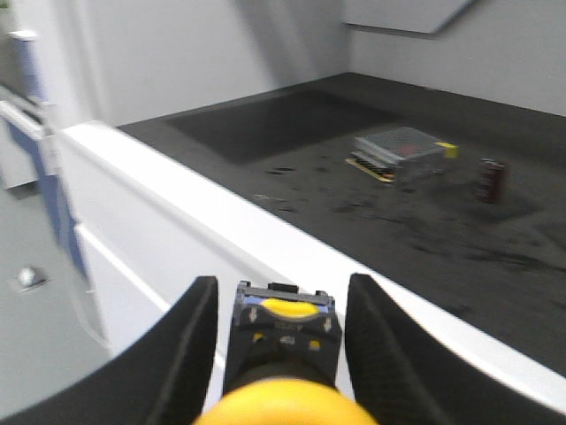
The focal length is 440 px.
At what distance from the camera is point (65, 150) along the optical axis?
0.802 metres

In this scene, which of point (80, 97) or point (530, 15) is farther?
point (530, 15)

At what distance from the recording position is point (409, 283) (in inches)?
16.99

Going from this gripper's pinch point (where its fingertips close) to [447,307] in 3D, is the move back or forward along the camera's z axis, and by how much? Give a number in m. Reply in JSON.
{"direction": "forward", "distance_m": 0.283}

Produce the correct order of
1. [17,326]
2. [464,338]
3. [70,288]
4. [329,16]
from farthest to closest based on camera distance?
[70,288], [17,326], [329,16], [464,338]

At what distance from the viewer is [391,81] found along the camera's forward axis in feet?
3.794

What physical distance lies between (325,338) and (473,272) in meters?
0.386

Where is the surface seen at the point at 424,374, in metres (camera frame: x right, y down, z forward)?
(0.024, 0.029, 0.073)

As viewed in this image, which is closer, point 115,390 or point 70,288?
point 115,390

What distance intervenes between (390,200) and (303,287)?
235 mm

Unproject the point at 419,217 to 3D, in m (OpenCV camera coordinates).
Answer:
(0.170, 0.023, 0.543)

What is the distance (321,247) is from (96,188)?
473mm

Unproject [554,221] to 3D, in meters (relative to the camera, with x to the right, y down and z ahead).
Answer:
(0.332, 0.028, 0.539)

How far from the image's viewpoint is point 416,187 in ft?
2.020

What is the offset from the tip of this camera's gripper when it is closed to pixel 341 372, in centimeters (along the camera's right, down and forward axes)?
(4.9, 11.3, 24.3)

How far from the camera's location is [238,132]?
80.6 centimetres

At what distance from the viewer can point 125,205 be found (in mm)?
672

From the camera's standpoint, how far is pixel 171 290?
0.652 metres

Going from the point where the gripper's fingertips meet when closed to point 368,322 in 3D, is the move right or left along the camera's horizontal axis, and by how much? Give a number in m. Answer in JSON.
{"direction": "right", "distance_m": 0.019}

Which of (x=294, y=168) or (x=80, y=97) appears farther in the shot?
(x=80, y=97)

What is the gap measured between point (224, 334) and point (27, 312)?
1.406 metres

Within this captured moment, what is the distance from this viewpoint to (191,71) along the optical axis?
0.906 meters

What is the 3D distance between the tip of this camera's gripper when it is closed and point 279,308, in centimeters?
0.2

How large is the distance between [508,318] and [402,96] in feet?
2.394

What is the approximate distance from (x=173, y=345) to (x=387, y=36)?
3.881ft

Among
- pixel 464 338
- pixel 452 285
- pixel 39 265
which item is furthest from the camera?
pixel 39 265

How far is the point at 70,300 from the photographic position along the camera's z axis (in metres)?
1.679
